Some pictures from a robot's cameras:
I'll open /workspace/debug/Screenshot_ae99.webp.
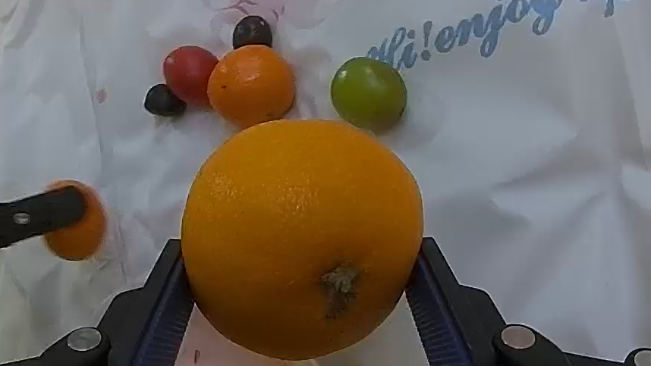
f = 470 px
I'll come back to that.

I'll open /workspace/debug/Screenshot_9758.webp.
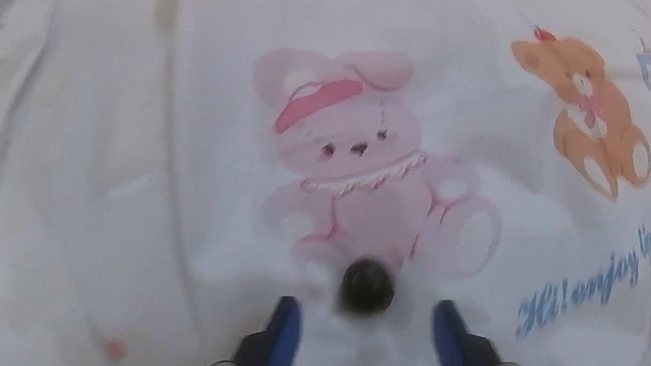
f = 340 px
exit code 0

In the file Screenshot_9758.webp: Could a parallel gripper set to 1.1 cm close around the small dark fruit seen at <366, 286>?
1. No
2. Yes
1. No

